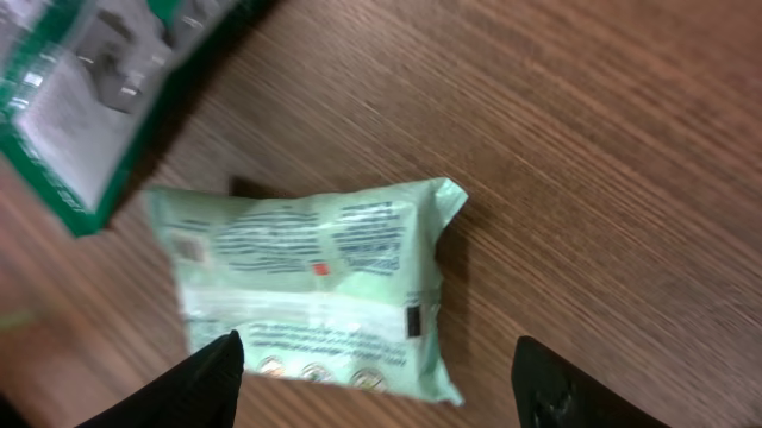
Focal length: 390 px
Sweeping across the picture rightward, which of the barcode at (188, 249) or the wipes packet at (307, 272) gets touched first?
the barcode
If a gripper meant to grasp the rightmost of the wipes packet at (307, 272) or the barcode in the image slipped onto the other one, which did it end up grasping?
the barcode
